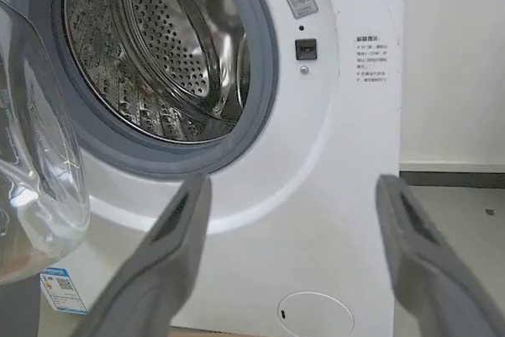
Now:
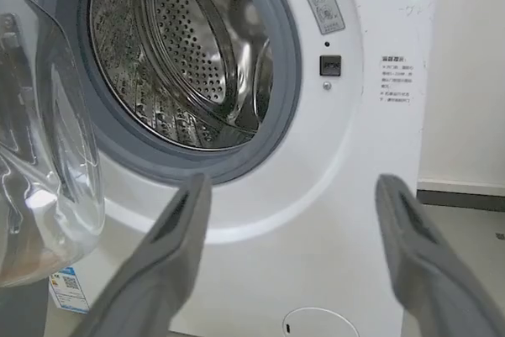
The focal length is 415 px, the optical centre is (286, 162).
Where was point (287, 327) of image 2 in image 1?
[282, 313]
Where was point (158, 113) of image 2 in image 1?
[142, 110]
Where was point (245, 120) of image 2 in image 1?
[231, 112]
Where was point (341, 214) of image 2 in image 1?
[327, 197]
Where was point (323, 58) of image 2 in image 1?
[298, 42]
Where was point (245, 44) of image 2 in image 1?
[226, 36]
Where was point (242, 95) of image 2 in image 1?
[226, 87]
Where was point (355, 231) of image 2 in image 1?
[342, 213]
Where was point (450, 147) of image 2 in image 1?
[436, 127]
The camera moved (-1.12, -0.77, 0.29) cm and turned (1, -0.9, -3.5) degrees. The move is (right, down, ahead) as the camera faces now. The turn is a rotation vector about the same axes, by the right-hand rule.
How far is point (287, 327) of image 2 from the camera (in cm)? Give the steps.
Match in image 1: (282, 313)
Lens distortion: small
Corrected for the turn = (282, 313) rotated by (-1, 0.9, 3.5) degrees = (279, 321)
Disparity in x = 279 - 287 = -8 px, too small to triangulate
Estimated depth: about 61.2 cm
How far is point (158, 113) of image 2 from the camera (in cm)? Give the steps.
Match in image 1: (142, 110)
Lens distortion: small
Corrected for the turn = (142, 110) rotated by (-1, 0.9, 3.5) degrees = (153, 109)
Disparity in x = 153 - 158 = -5 px, too small to triangulate
Estimated depth: about 82.6 cm
